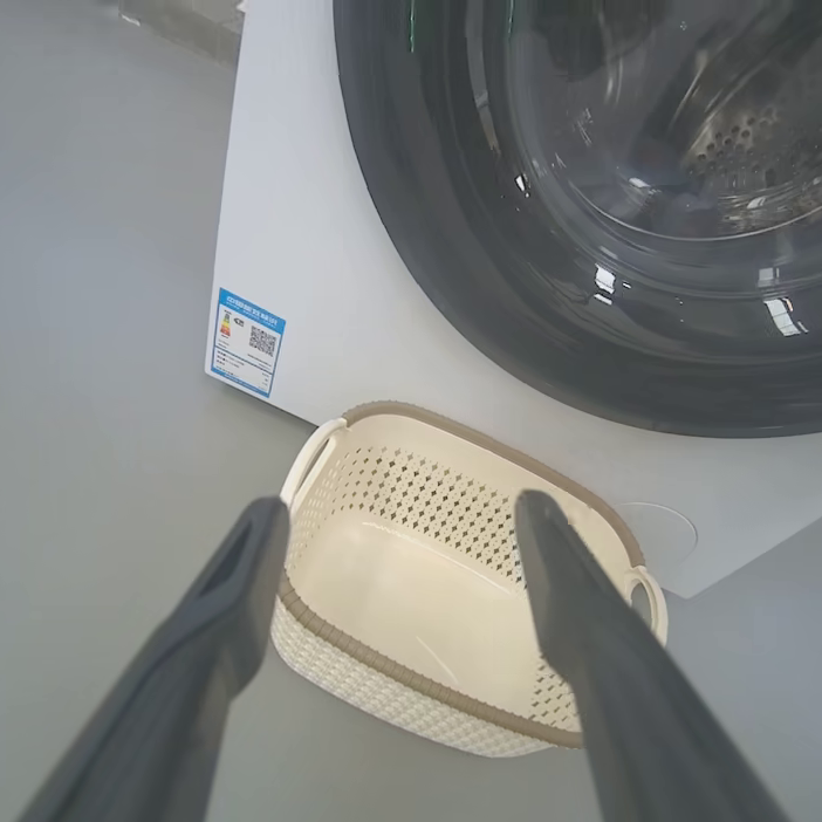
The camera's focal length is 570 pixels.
Determine whether the blue label sticker is wider than 50 millimetres. -> yes
What's the camera depth reading for the basket in millimetres? Tell me briefly. -> The scene depth at the basket is 324 millimetres.
